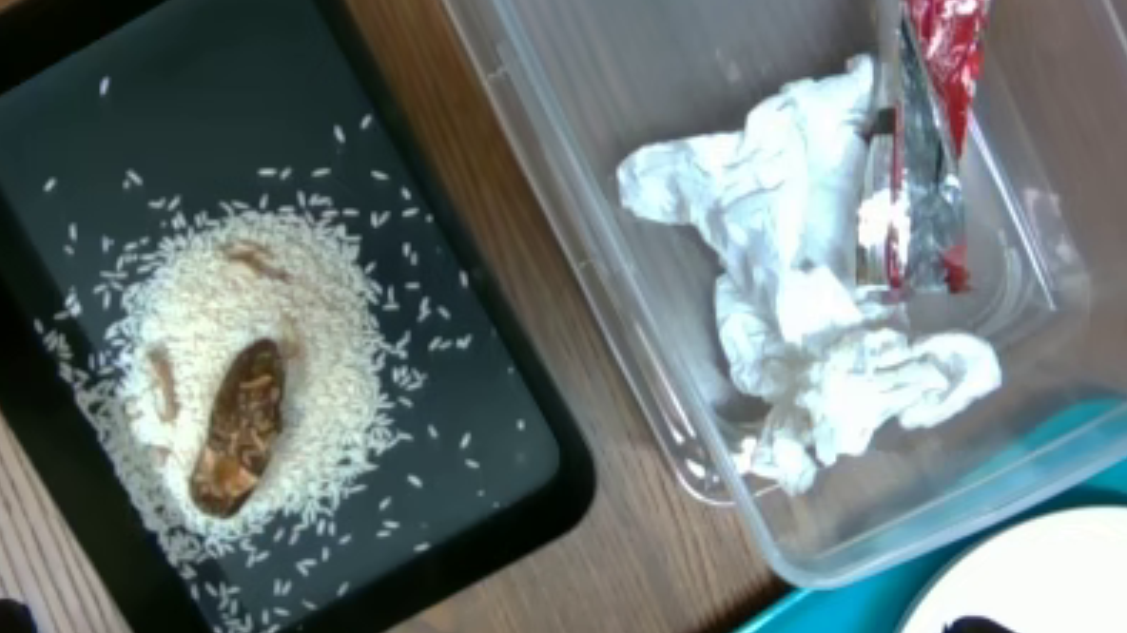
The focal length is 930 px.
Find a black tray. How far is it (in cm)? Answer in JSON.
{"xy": [198, 21], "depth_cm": 36.8}
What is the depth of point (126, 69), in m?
0.368
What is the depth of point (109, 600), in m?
0.358
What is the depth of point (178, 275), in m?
0.373
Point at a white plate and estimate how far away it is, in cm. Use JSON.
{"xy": [1111, 583], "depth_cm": 39.3}
